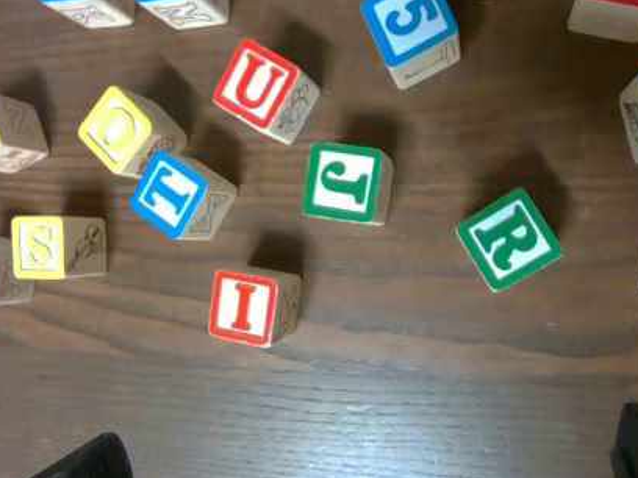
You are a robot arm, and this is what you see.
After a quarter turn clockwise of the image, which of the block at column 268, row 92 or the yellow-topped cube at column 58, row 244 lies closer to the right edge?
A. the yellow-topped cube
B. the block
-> B
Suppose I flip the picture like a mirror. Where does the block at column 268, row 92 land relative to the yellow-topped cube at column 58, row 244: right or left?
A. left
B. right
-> A
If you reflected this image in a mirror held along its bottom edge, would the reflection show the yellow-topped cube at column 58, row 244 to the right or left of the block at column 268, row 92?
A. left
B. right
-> A
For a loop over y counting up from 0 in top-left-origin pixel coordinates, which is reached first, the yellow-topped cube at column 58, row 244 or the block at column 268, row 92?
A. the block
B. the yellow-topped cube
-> A
